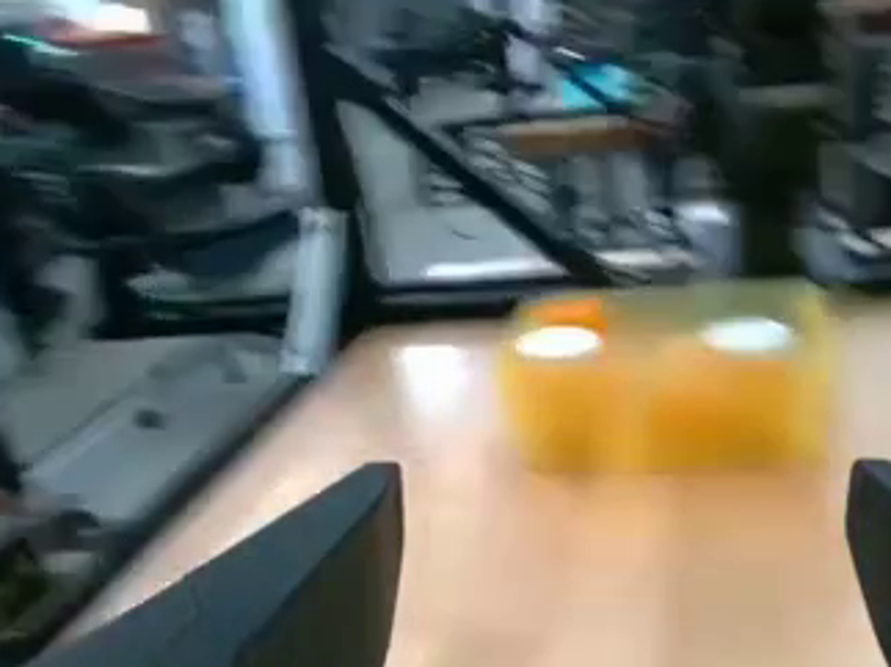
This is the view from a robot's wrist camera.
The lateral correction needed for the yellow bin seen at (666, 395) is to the right.
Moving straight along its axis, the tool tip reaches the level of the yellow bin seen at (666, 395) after 35 centimeters.
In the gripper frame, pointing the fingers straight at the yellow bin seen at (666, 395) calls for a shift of 5 centimeters right and 14 centimeters down.
